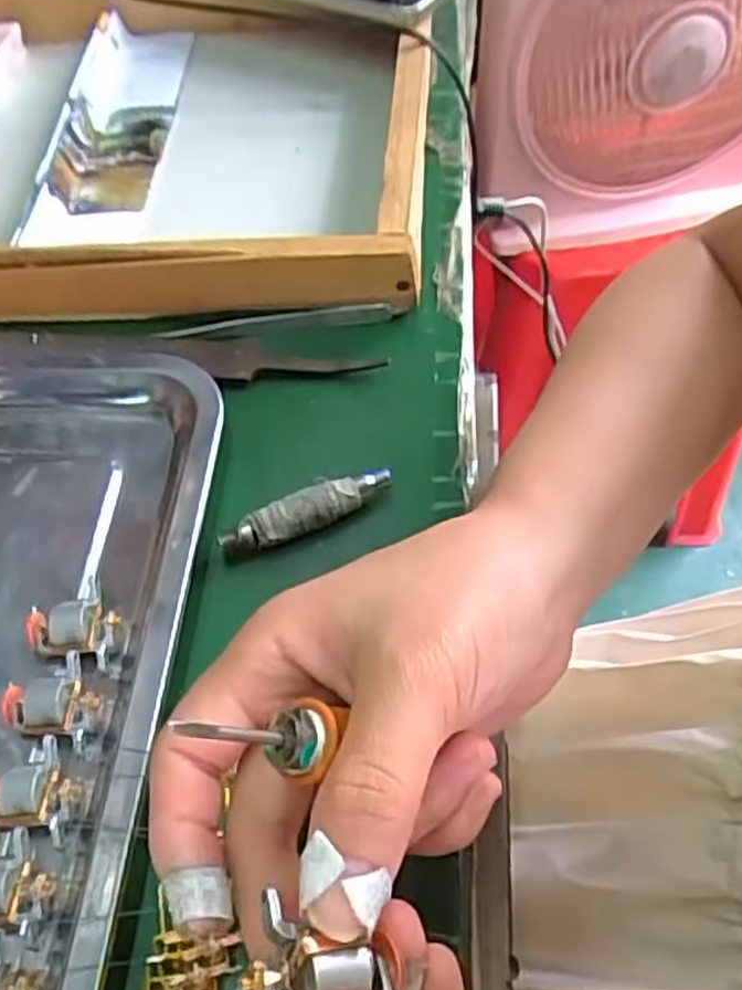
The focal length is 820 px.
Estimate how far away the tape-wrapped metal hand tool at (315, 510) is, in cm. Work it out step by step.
Edge pixels: (221, 549), (390, 474)
Real size across the view ≈ 7.3 cm
Apparent size = √((390 - 221)² + (549 - 474)²) = 185 px
Depth = focal length × real size / apparent size = 820 × 7.3 / 185 = 32.4 cm
